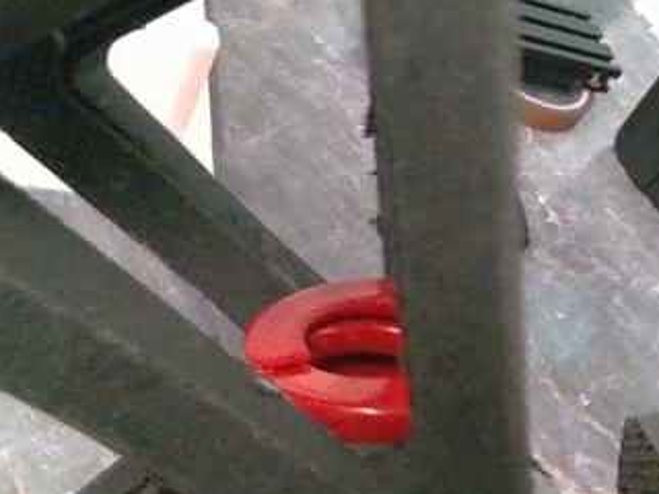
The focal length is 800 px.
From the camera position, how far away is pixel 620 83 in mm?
533

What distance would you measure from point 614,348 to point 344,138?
16.5 centimetres

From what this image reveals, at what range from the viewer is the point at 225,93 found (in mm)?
381

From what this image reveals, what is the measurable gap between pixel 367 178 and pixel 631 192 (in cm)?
17.7

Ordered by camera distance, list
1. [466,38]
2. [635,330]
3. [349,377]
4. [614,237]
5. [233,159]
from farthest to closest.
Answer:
[614,237]
[635,330]
[233,159]
[349,377]
[466,38]

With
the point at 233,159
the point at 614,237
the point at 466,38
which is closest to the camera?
the point at 466,38

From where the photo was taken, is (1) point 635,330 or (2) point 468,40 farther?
(1) point 635,330

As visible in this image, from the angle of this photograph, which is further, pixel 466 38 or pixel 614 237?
pixel 614 237

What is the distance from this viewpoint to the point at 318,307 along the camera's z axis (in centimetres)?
9.3

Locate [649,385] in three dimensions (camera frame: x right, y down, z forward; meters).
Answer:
(0.151, 0.065, 0.370)

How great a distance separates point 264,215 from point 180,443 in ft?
0.926

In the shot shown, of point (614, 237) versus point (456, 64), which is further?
point (614, 237)

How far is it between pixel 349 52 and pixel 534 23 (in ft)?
0.394

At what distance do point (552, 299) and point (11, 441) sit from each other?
0.794 feet

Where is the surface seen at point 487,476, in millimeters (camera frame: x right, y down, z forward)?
(12, 18, 62)

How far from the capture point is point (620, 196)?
17.81 inches

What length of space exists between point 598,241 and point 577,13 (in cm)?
16.8

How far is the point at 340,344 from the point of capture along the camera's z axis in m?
0.092

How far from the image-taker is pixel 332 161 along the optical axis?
14.96 inches

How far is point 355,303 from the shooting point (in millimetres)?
92

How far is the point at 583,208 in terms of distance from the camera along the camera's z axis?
0.433 m

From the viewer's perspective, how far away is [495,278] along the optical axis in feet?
0.172

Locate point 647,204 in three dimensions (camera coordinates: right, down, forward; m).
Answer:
(0.188, -0.025, 0.459)
